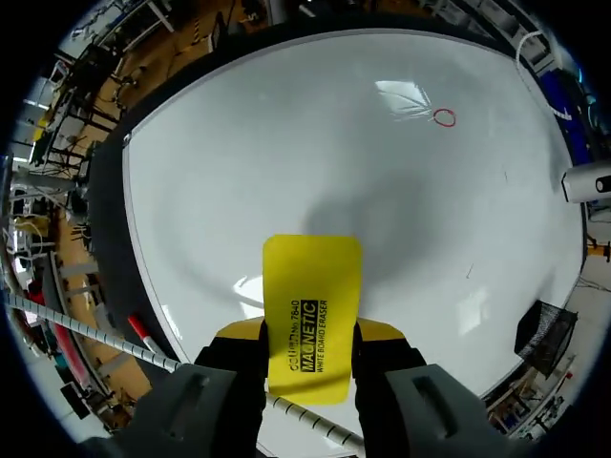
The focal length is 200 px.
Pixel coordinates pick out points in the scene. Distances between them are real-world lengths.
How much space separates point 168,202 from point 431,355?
32.1 cm

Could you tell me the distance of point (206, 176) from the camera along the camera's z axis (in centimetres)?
16.7

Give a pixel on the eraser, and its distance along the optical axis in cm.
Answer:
(310, 310), 8.8 cm

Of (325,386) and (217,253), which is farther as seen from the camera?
(217,253)

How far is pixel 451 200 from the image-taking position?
0.503ft

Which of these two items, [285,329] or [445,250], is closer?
[285,329]

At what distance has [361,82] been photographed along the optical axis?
15.5 centimetres

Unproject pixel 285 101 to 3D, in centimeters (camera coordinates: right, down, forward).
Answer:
(-2.3, -12.5, 16.1)

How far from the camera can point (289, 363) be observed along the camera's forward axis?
0.283ft

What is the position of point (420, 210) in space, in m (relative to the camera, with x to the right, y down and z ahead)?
(0.096, -0.020, 0.156)

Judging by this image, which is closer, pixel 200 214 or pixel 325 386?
pixel 325 386

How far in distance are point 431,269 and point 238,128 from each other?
0.222m

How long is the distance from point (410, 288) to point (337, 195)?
10.4 cm

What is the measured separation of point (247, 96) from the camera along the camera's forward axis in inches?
6.41

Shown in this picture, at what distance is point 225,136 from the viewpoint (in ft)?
0.541

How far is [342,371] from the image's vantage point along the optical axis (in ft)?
0.282

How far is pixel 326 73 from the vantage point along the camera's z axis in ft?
0.516

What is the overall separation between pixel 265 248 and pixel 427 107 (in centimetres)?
20.6
